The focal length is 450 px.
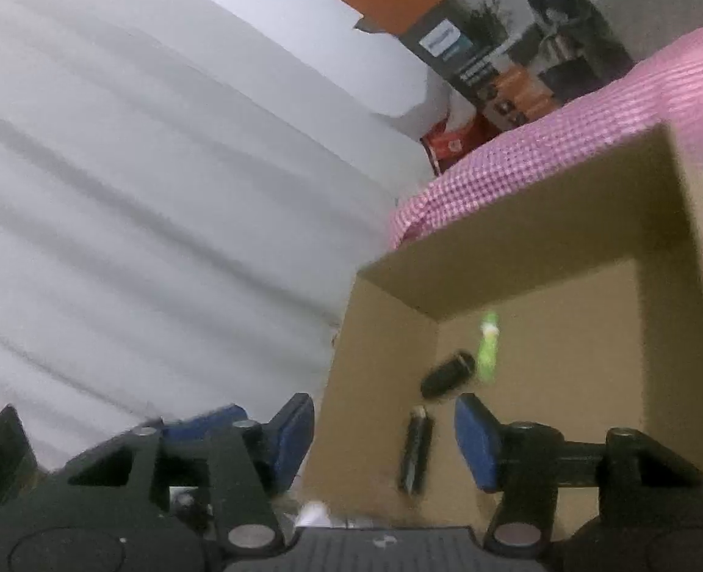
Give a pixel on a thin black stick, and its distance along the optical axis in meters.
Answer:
(417, 450), 0.402 meters

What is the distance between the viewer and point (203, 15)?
3.969ft

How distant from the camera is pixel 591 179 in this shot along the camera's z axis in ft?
0.887

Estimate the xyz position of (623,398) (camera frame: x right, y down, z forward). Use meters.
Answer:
(0.192, 0.080, 0.275)

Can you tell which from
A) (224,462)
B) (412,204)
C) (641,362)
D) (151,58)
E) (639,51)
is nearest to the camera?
(224,462)

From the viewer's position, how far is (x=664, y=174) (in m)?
0.240

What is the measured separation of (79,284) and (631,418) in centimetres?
124.8

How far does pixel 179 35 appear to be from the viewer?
4.205ft

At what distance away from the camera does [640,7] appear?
3.546ft

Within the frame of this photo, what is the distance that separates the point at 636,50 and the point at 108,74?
1621 millimetres

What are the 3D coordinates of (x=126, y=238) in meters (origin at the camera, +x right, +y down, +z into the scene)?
(-0.642, -0.137, 1.185)

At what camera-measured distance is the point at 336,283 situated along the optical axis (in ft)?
5.109

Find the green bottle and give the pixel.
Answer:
[488, 346]

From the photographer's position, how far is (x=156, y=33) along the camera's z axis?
1.268 m

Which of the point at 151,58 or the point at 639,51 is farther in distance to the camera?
the point at 151,58

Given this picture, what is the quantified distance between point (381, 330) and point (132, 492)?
386 mm

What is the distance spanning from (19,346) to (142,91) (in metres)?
0.836

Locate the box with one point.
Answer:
(688, 221)

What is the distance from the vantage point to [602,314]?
0.325 metres

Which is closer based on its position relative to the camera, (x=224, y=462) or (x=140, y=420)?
(x=224, y=462)
